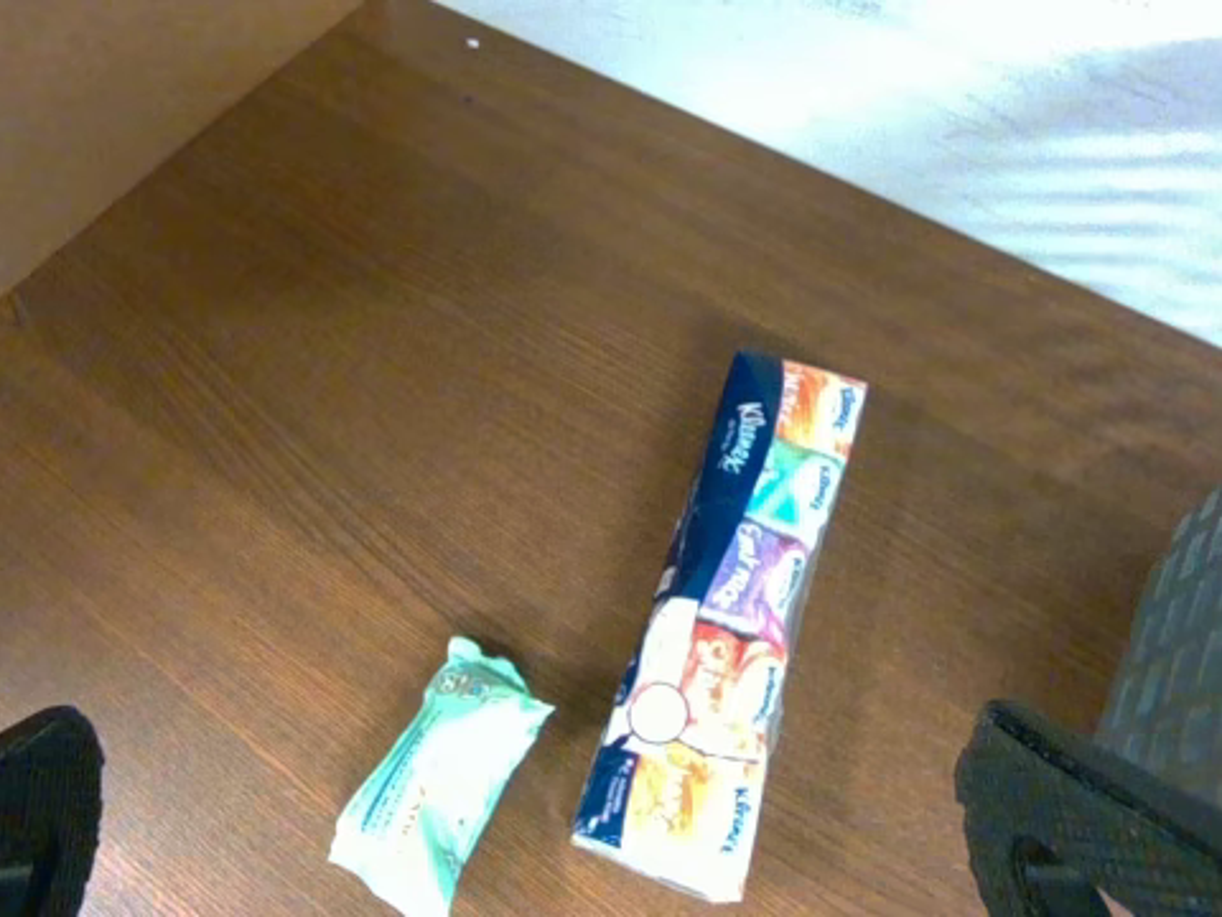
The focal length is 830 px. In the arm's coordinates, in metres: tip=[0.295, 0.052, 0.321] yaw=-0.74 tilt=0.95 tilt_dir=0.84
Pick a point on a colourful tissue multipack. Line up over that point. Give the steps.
Colourful tissue multipack: at (675, 778)
Where the gripper would land: (562, 870)
Error right in the picture ≈ 0.049 m
Error up in the picture ≈ 0.034 m
Picture right, in the arm's axes = (cos(yaw), sin(yaw)) = (cos(-0.74), sin(-0.74)) = (0.738, -0.674)
Picture up, in the arm's axes = (-sin(yaw), cos(yaw)) = (0.674, 0.738)
Move = error right * picture right + error up * picture up = 0.049 * (0.738, -0.674) + 0.034 * (0.674, 0.738) = (0.059, -0.008) m
Goal = tip + move = (0.295, 0.052) + (0.059, -0.008) = (0.354, 0.044) m
Length of the move = sqrt(0.059^2 + (-0.008)^2) = 0.060 m
Lined up before the move (within 0.02 m)? 0.060 >= 0.02, so no
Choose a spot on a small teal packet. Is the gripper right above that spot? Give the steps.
Small teal packet: at (416, 813)
Where the gripper would land: (562, 870)
Error right in the picture ≈ -0.064 m
Error up in the picture ≈ 0.020 m
Picture right, in the arm's axes = (cos(yaw), sin(yaw)) = (cos(-0.74), sin(-0.74)) = (0.738, -0.674)
Picture up, in the arm's axes = (-sin(yaw), cos(yaw)) = (0.674, 0.738)
Move = error right * picture right + error up * picture up = -0.064 * (0.738, -0.674) + 0.020 * (0.674, 0.738) = (-0.034, 0.058) m
Goal = tip + move = (0.295, 0.052) + (-0.034, 0.058) = (0.261, 0.110) m
Length of the move = sqrt((-0.034)^2 + 0.058^2) = 0.067 m
Lined up (within 0.02 m)? 0.067 >= 0.02, so no
